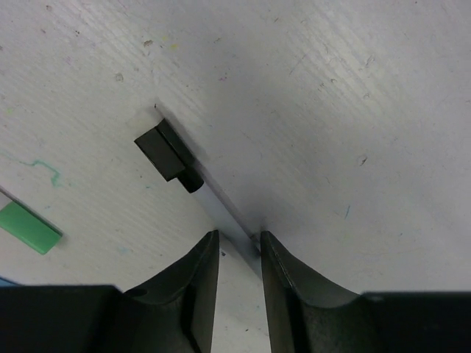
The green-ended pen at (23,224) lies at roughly 5.8 inches from the camera.
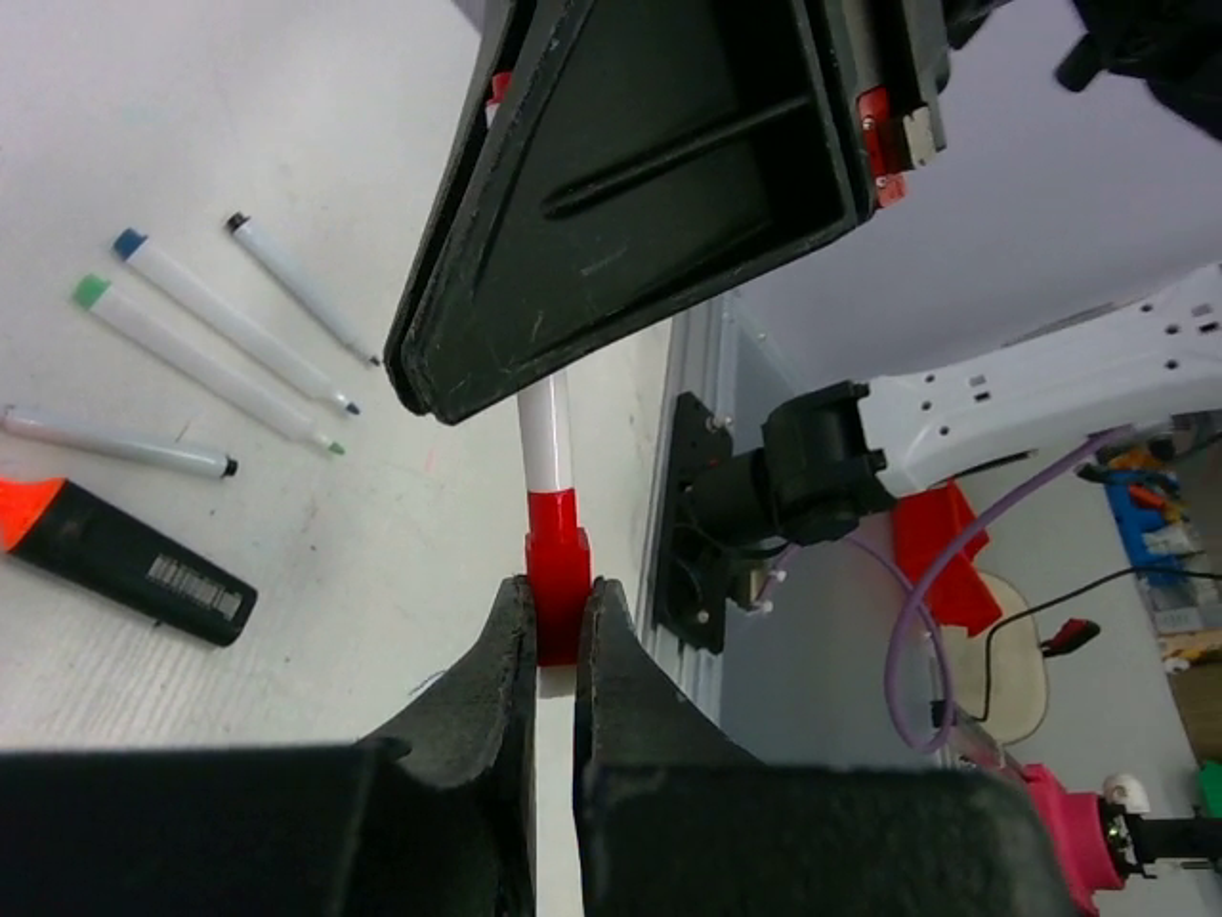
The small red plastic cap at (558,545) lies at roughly 5.6 inches from the camera.
